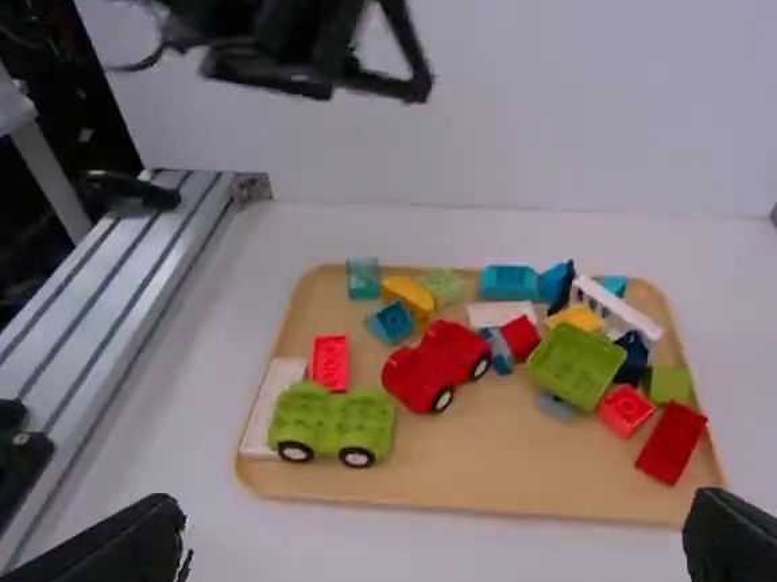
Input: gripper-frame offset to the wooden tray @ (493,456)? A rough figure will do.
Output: Right 5 centimetres, down 21 centimetres, forward 27 centimetres
